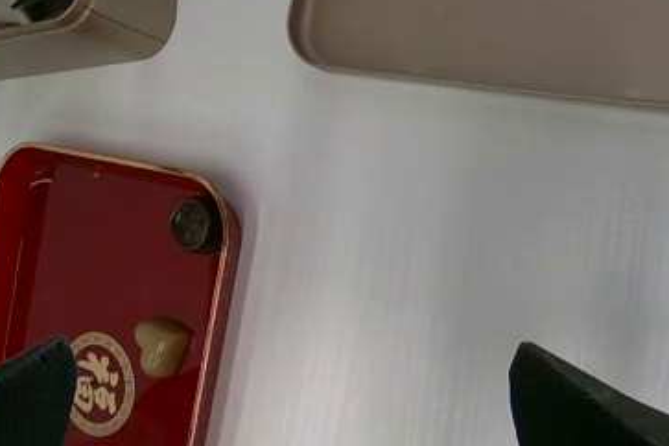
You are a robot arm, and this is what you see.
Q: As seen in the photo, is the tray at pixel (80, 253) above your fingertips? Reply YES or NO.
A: YES.
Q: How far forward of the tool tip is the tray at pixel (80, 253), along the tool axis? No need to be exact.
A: Around 0.18 m to go.
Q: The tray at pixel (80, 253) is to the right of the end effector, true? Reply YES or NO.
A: NO
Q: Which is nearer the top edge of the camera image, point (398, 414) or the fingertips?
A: The fingertips are closer to the top edge than point (398, 414).
